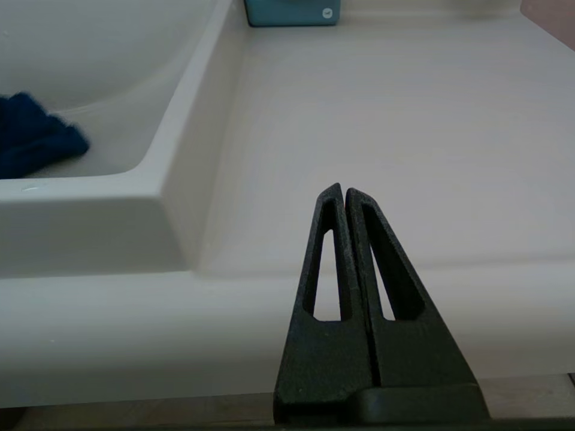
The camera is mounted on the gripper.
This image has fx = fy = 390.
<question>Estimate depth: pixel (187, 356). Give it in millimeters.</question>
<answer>189mm</answer>
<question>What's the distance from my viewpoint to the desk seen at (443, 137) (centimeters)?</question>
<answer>29.0cm</answer>
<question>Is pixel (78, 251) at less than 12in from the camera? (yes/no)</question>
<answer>Yes</answer>
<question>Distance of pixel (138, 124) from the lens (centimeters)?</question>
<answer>41.1cm</answer>
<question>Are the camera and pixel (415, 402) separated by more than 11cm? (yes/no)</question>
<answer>No</answer>
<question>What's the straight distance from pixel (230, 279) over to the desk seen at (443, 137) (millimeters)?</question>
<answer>199mm</answer>
